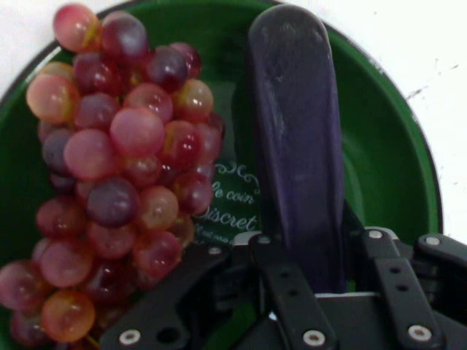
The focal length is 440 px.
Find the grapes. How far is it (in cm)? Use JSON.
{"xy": [117, 176], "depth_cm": 17.8}
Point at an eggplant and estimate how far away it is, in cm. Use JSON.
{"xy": [300, 146], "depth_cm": 17.4}
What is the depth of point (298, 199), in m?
0.17
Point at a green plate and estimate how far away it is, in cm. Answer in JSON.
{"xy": [387, 168], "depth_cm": 23.1}
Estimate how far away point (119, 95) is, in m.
0.20
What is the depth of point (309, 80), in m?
0.17
